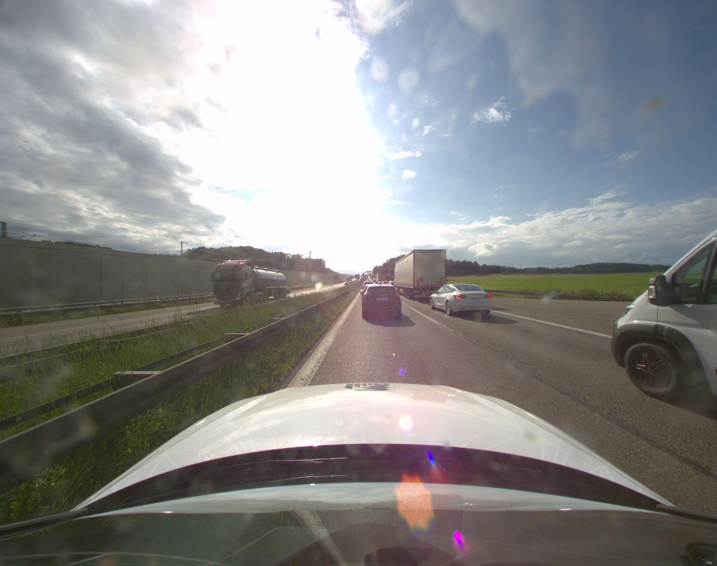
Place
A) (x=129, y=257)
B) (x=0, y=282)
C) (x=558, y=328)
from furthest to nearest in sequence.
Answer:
1. (x=129, y=257)
2. (x=0, y=282)
3. (x=558, y=328)

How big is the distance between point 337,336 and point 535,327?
6453 millimetres

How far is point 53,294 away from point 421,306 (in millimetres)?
28470

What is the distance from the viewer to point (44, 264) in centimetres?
2074

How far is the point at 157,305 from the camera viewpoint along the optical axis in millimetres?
24062

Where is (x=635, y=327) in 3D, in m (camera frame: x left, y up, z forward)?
(-3.69, -0.62, 3.64)

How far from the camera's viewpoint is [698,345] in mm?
2995

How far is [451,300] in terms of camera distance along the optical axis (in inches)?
470

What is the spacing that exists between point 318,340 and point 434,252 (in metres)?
15.4

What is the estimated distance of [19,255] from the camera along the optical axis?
19.2m

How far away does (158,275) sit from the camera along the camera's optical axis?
105 feet

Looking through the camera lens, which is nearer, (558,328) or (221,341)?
(221,341)

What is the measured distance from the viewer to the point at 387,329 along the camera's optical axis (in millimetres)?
8693

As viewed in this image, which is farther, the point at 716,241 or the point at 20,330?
the point at 20,330

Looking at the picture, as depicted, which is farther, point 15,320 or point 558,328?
point 15,320

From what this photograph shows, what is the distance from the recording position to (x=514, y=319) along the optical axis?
34.4 feet

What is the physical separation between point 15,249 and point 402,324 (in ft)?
91.5

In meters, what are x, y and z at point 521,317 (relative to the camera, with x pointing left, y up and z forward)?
(-6.39, -1.47, 10.88)

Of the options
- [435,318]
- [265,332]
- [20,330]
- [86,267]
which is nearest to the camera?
[265,332]

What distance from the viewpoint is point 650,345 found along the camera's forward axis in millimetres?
3435

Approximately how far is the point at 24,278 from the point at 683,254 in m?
32.8

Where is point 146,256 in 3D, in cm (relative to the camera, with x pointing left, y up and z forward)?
(2454, 280, 3037)

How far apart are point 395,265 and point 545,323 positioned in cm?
2487
